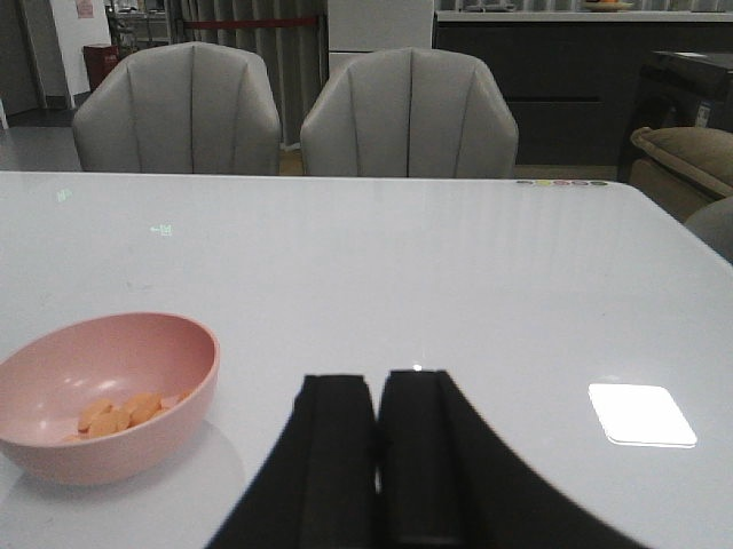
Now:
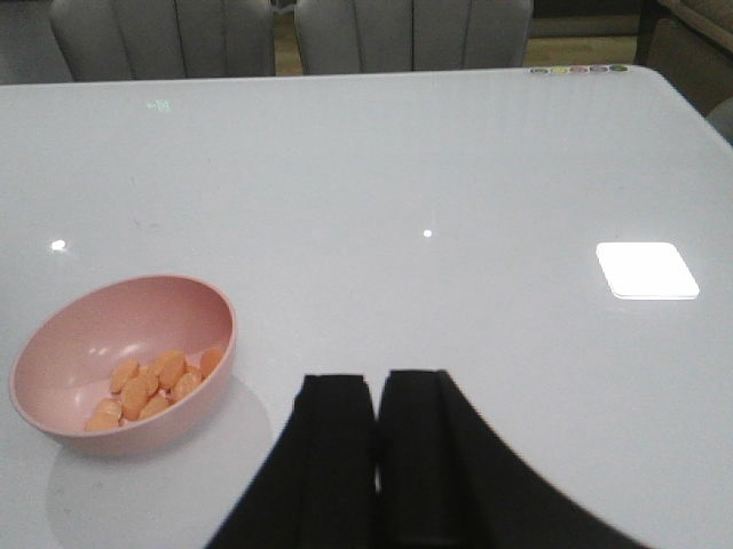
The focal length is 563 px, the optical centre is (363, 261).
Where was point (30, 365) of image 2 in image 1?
out of view
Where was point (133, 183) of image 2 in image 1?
[130, 251]
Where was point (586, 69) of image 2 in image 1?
[569, 182]
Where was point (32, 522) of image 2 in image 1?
out of view
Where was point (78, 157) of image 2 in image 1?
[80, 228]
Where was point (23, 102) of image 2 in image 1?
[34, 183]
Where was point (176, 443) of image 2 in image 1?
[141, 483]
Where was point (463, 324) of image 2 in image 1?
hidden
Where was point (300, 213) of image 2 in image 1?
[293, 282]
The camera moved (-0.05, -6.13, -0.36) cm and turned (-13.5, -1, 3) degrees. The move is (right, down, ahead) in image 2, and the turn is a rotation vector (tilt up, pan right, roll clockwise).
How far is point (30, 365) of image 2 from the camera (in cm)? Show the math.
Match in image 1: out of view, so can't triangulate
Depth by eye: about 36.0 cm
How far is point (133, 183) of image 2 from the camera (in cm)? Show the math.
Match in image 1: (130, 251)
Lens distortion: small
With the camera's turn undone = (130, 251) rotated by (13.5, 1, -3) degrees = (131, 128)
Shift in y = 128 - 183 = -55 px
Pixels from centre = 128 - 261 = -133 px
Depth = (focal length * move down - pixels from centre * move ahead) / shift = (563 * (-6.13) - (-133) * (-0.36)) / (-55) = (-3451.19 - 47.88) / (-55) = -3499.07 / (-55) = 63.6 cm
